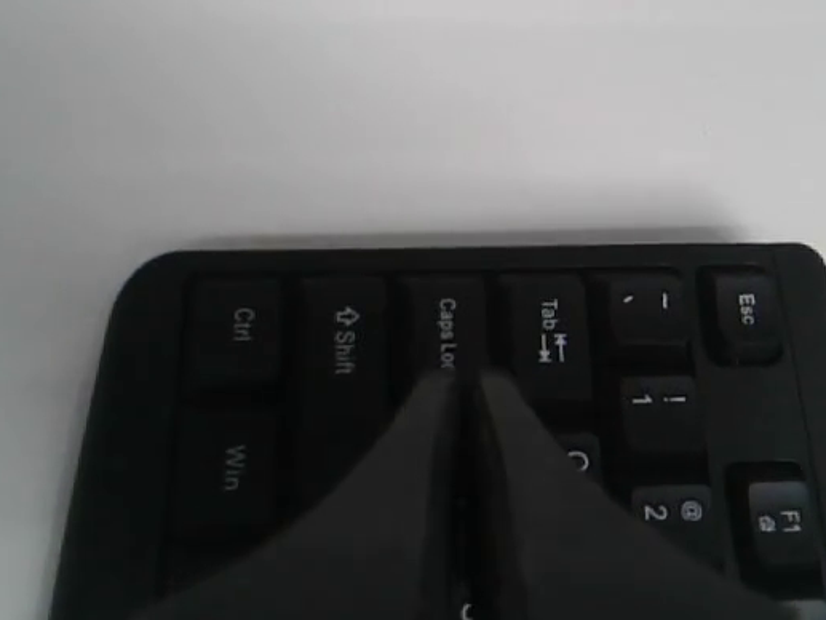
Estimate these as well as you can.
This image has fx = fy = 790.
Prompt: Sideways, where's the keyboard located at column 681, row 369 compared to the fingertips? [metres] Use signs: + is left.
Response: -0.041

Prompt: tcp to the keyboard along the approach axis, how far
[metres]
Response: 0.028

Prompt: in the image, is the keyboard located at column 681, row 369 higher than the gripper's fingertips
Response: yes

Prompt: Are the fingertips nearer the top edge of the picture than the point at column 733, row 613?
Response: yes

